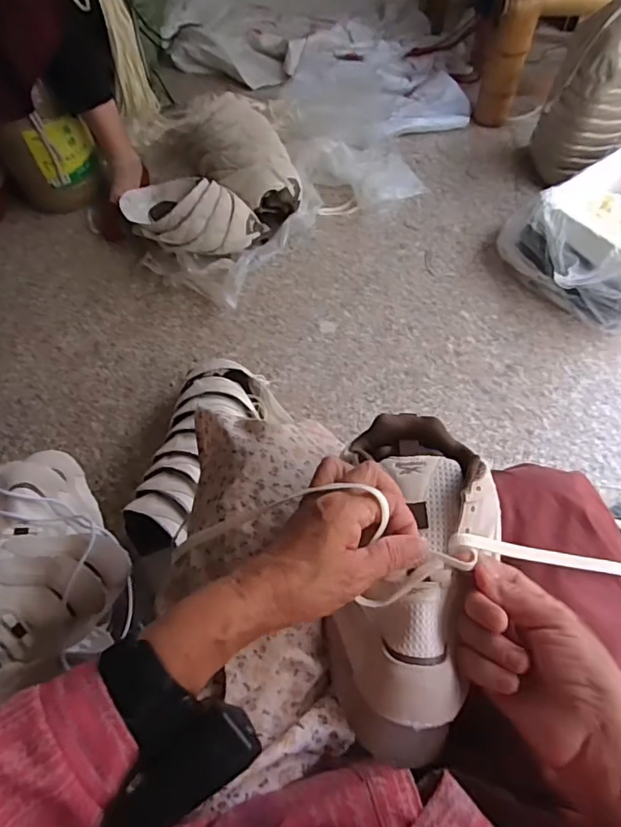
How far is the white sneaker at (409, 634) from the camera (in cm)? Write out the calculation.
Edges: (436, 418), (391, 764)
Physical size parallel to the image plane ≈ 25.8 cm
Apparent size = sqrt((436 - 391)^2 + (764 - 418)^2) = 349 px
Focal length ≈ 530 px
Depth = focal length * physical size / apparent size = 530 * 25.8 / 349 = 39.2 cm
